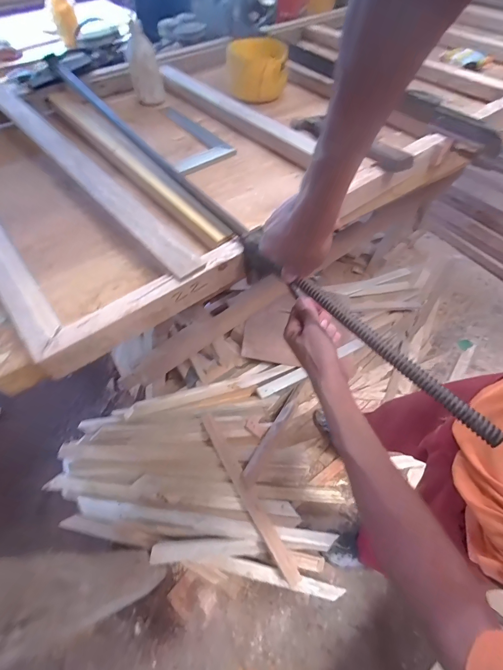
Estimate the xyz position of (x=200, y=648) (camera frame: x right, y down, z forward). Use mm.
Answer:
(-173, 1057, 1071)

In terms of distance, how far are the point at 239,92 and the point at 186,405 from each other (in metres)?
1.055

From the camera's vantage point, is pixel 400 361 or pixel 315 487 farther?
pixel 315 487

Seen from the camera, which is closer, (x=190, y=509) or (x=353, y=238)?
(x=190, y=509)

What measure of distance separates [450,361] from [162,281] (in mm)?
1673

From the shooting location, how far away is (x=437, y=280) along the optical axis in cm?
192.5

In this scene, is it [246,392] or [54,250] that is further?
[246,392]

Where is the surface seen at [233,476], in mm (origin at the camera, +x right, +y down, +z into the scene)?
(-62, 502, 1125)

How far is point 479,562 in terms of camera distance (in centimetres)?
36.8

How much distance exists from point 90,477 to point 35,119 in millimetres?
1070

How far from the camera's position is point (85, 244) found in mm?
559

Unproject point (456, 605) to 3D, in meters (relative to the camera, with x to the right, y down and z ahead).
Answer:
(0.172, 0.227, 0.267)

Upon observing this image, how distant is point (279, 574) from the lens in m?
1.014

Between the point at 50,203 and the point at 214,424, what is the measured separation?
893 mm

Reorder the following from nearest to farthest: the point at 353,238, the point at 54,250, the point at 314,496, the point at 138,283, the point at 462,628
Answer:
the point at 462,628 < the point at 138,283 < the point at 54,250 < the point at 314,496 < the point at 353,238

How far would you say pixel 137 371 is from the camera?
3.230 ft

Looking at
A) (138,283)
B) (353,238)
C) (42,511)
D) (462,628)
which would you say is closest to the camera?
(462,628)

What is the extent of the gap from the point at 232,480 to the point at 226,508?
92 mm

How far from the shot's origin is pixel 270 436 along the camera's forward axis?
4.196 feet

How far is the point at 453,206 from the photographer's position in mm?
1999

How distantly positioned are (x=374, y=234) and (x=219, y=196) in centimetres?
152.7

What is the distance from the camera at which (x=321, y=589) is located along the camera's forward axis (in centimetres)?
101.1

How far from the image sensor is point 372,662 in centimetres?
103.9
